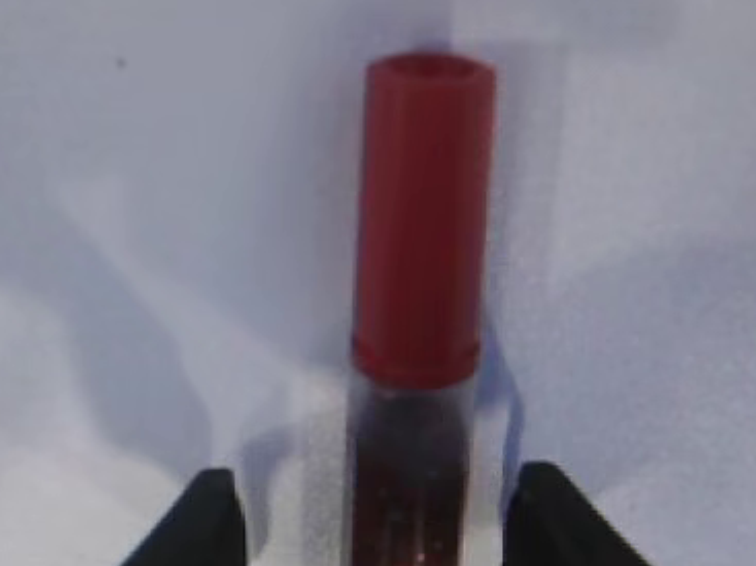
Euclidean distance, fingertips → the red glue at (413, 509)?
1.2 centimetres

